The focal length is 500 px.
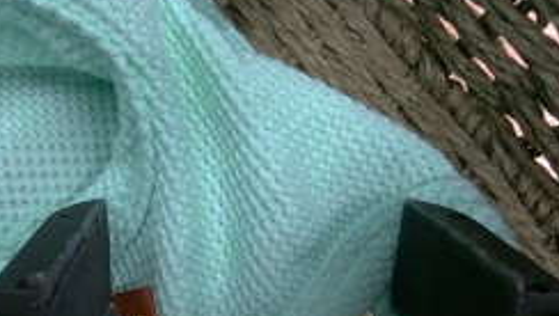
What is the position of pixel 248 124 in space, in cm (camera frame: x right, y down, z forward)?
(-0.6, -0.6, 9.0)

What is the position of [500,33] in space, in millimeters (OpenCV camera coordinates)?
(44, -25, 109)

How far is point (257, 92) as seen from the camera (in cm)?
9.2

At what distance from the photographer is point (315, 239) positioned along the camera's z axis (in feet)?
0.293

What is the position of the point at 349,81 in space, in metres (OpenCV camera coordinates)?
(0.017, -0.019, 0.132)

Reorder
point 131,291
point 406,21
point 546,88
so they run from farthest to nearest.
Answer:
point 406,21 → point 546,88 → point 131,291

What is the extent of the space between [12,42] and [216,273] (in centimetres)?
5.6

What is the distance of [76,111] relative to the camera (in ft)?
0.299

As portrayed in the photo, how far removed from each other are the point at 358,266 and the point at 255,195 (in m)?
0.023

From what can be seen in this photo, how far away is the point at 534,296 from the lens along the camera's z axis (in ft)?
0.227

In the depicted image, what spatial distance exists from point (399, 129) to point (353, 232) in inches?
0.82

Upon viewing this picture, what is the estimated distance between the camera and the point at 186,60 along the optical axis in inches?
3.65

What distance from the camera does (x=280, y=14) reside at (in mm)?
132

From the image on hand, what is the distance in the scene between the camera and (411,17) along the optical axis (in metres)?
0.127

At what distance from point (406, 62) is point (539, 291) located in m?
0.078

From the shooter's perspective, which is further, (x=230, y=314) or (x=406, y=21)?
(x=406, y=21)

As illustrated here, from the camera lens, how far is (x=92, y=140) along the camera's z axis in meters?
0.091

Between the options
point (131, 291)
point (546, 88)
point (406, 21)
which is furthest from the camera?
point (406, 21)

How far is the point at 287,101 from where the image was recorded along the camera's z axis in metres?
0.093

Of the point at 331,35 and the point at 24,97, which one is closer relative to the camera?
the point at 24,97

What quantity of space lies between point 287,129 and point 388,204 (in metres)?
0.023

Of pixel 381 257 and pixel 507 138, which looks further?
pixel 507 138
